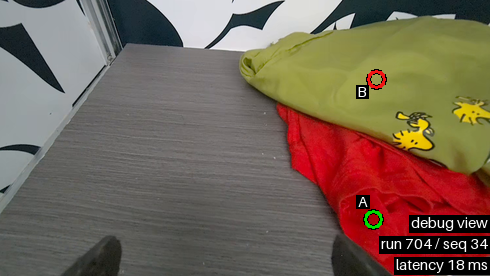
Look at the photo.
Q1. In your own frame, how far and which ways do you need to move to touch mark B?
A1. 19 centimetres to the right / 2 centimetres up / 19 centimetres forward

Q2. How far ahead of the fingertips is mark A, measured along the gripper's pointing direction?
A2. 8 centimetres

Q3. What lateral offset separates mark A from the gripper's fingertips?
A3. 14 centimetres to the right

